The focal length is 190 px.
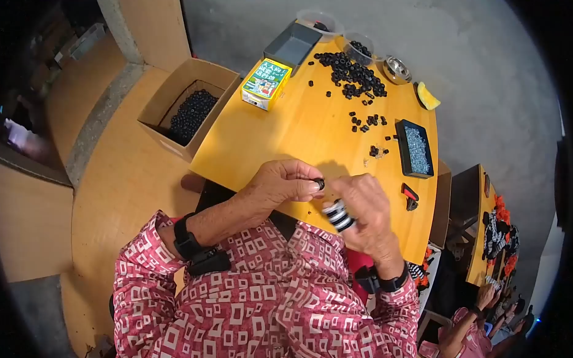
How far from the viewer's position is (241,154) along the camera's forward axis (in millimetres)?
329

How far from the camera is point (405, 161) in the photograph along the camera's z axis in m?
0.395

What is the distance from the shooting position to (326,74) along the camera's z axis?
0.419 meters

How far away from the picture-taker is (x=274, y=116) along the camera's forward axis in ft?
1.191

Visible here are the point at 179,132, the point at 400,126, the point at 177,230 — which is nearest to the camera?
the point at 177,230

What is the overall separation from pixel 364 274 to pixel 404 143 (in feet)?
1.061

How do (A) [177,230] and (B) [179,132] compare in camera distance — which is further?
(B) [179,132]

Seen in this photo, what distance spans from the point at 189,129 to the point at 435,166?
0.981 meters

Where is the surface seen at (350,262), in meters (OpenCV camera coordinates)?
(0.151, 0.194, 0.391)

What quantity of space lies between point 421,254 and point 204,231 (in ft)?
1.654

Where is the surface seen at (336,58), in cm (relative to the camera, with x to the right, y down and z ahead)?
(13.7, -32.6, 42.4)

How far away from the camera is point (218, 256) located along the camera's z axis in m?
0.245

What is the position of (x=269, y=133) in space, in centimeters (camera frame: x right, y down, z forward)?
(-3.1, -8.7, 35.5)

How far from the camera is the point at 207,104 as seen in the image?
802 millimetres

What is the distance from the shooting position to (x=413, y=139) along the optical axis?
0.425m

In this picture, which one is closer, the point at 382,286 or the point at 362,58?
the point at 382,286

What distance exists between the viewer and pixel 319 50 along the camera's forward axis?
1.414 feet

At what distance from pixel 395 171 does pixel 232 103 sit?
15.60 inches

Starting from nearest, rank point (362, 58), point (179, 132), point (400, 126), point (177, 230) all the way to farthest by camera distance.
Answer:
point (177, 230), point (400, 126), point (362, 58), point (179, 132)

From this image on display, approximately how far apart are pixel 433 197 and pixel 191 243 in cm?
58.3

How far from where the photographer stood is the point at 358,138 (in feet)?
1.287

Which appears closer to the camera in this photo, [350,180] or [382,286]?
[350,180]

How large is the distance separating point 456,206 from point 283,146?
1.570m
